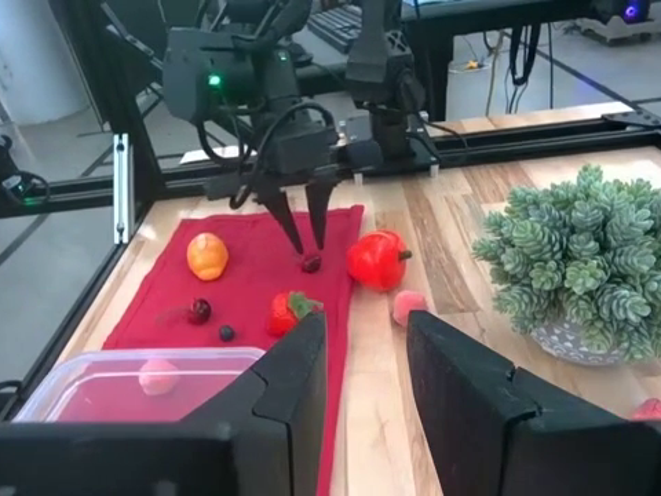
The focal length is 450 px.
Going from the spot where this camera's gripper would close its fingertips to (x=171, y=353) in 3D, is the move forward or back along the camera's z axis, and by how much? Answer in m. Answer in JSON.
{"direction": "forward", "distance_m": 0.214}

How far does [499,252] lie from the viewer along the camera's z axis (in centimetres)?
31.8

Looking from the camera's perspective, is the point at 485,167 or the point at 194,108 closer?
the point at 194,108

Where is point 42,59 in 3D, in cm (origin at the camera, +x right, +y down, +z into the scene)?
(-229.9, -149.8, 350.2)

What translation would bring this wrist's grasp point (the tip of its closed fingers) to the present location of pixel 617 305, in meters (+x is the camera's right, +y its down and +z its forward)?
(0.162, 0.015, 0.158)

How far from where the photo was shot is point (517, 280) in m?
0.314

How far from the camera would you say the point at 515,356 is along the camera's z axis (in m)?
0.364

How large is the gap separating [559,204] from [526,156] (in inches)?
14.92

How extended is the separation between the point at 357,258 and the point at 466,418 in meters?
0.369

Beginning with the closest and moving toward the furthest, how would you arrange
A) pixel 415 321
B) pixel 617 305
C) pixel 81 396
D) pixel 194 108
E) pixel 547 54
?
pixel 415 321, pixel 617 305, pixel 81 396, pixel 194 108, pixel 547 54

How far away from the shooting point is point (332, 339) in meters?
0.399

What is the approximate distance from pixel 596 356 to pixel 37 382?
0.465 metres

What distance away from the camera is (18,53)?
11.160ft

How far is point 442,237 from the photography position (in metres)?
0.510

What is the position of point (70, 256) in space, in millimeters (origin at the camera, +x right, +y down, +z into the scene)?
(-1252, 43, 2126)

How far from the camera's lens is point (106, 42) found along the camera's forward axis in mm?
542

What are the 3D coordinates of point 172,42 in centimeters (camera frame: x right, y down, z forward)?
(-13.7, -17.8, 38.4)

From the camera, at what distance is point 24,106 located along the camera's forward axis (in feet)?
11.713

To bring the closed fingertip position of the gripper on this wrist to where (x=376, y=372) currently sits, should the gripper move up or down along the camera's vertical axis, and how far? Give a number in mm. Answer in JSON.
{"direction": "down", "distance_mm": 83}

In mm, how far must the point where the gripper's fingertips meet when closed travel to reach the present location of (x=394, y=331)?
302

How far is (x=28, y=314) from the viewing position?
1791 millimetres

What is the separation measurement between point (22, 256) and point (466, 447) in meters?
2.611

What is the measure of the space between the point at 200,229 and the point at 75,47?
0.265m

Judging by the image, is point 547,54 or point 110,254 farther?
point 547,54

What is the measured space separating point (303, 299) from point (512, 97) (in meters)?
1.359

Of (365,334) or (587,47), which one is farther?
(587,47)

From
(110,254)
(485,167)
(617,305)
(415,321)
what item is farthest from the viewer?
(485,167)
